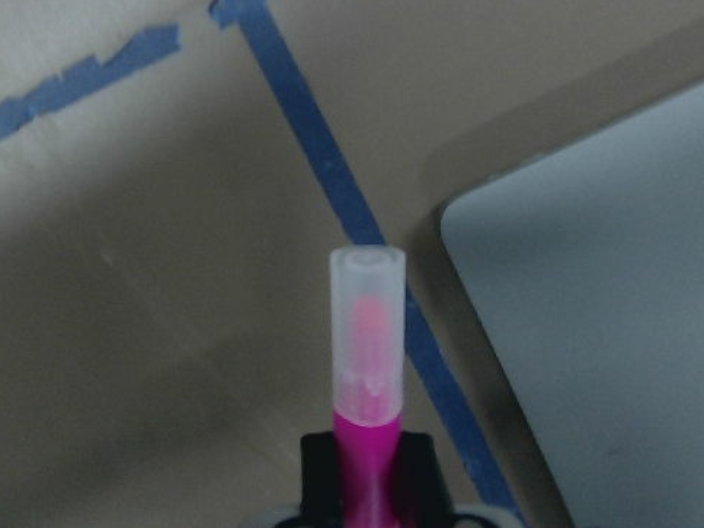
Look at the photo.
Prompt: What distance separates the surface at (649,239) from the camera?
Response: Approximately 8.1 in.

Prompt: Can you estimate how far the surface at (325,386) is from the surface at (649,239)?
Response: Approximately 4.3 in.

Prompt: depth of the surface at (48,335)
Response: Approximately 8.3 in.

